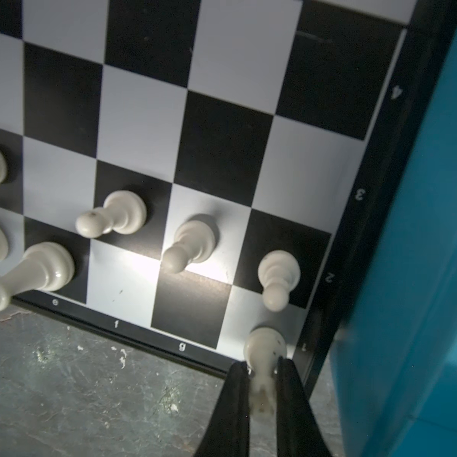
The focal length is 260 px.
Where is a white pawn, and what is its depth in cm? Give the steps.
Position in the image: (122, 214)
Edges: (78, 217), (146, 209)
Apparent size = √((146 − 78)² + (217 − 209)²) = 68 px
Physical size ≈ 2.3 cm
Depth = focal length × physical size / apparent size = 260 × 2.3 / 68 = 8.8 cm
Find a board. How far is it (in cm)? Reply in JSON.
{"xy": [247, 111], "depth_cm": 8.9}
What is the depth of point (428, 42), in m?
0.077
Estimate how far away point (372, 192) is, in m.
0.090
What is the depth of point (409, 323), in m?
0.066
